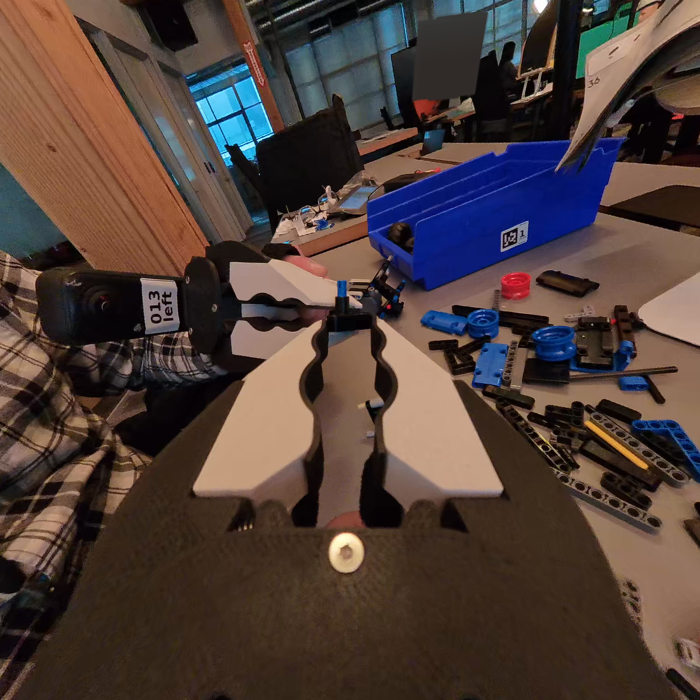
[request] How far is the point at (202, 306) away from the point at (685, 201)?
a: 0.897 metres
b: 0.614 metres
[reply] b
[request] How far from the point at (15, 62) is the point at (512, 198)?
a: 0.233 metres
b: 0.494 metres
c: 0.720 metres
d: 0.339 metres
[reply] c
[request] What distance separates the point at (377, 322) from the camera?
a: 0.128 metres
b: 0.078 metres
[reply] a
